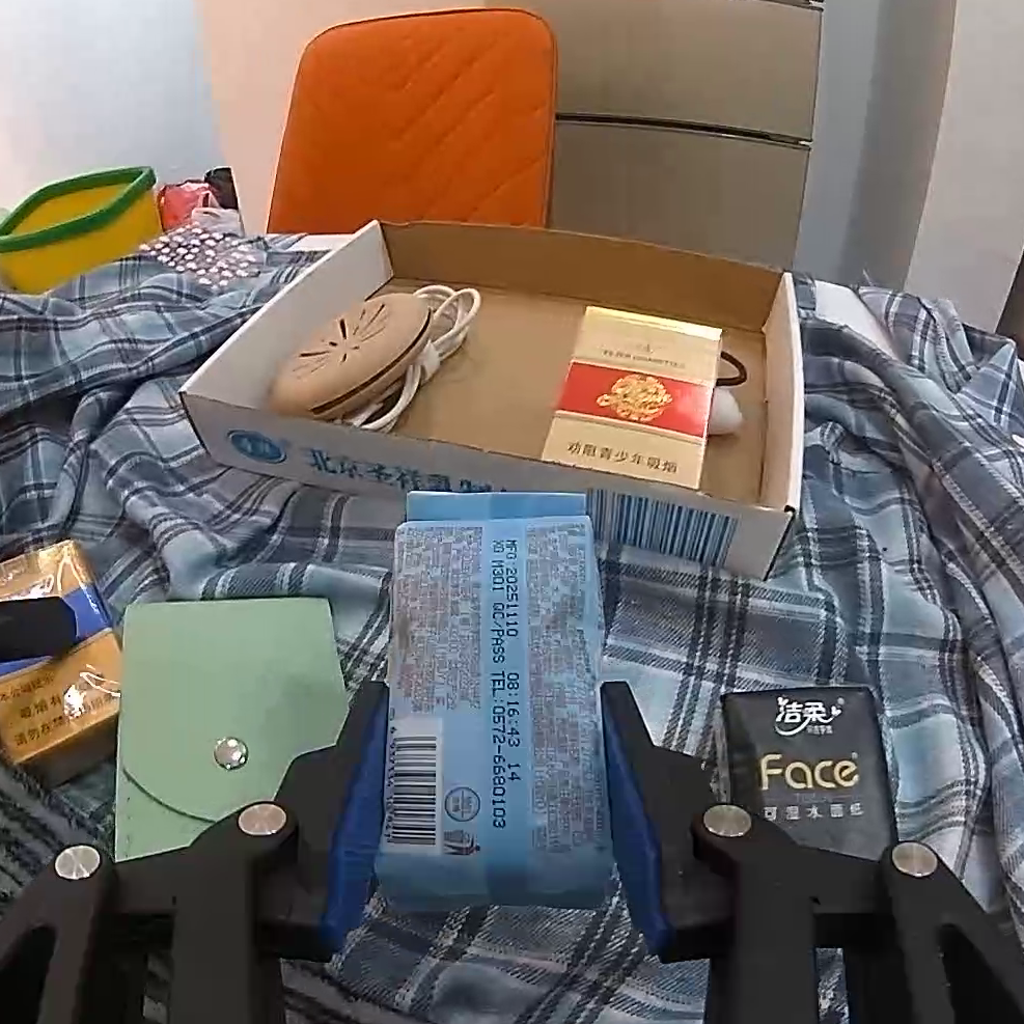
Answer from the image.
Of the two, the blue tissue pack at pixel (496, 805) and the box at pixel (455, 421), the farther is the box.
The width of the blue tissue pack at pixel (496, 805) is 37mm.
